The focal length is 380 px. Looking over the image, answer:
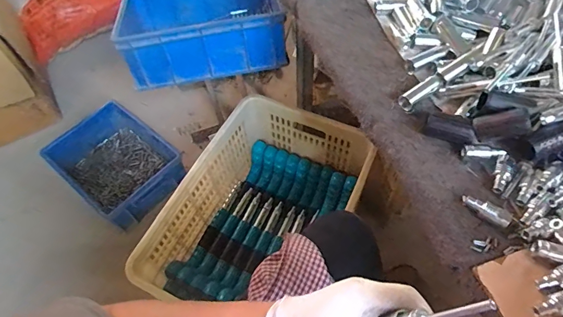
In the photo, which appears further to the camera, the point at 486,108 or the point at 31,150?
the point at 31,150

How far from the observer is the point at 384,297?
31.8 cm

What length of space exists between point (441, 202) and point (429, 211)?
19mm

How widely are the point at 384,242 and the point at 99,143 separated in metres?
0.931

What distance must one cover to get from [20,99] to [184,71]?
60.5 cm

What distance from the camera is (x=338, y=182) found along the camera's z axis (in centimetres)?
98.7

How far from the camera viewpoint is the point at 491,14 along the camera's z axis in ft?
2.027

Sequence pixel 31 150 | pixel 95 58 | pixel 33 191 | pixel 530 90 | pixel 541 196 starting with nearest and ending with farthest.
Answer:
pixel 541 196 → pixel 530 90 → pixel 33 191 → pixel 31 150 → pixel 95 58

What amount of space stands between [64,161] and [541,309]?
1235mm

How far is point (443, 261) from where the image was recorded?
46.3 centimetres

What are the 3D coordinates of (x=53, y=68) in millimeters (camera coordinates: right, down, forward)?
(-894, -355, 1504)

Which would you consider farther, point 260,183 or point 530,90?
point 260,183

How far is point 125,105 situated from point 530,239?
1.231 meters

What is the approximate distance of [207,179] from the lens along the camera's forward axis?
3.060ft

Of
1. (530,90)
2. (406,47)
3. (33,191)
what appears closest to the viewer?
(530,90)

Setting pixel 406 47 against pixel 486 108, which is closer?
pixel 486 108

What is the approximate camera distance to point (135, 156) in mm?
1239

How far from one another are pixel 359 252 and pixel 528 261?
0.837 ft

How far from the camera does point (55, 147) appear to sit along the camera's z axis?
3.766 ft

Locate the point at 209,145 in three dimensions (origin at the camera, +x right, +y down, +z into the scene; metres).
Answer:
(-0.169, -0.030, 0.904)

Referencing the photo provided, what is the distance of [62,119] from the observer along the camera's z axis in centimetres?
131.5

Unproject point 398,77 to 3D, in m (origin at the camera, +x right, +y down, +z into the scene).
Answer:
(0.185, -0.128, 0.605)

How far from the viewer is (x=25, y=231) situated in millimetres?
1176
